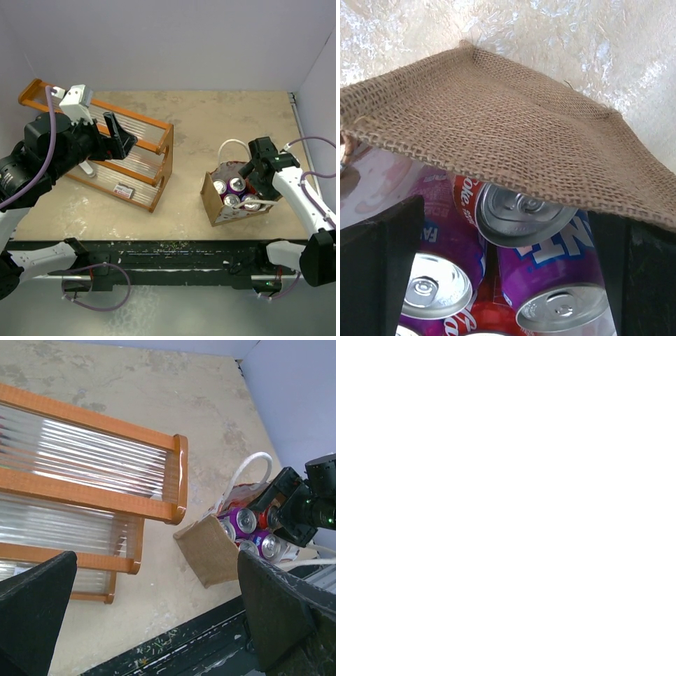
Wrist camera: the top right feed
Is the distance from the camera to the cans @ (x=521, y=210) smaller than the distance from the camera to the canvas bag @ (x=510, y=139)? no
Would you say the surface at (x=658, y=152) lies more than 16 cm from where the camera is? yes
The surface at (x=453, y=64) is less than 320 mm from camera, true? yes
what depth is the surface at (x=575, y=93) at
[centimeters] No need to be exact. The depth is 21 cm.
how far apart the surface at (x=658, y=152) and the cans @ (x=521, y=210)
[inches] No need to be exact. About 6 in.
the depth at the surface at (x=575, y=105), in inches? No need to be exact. Approximately 8 in.
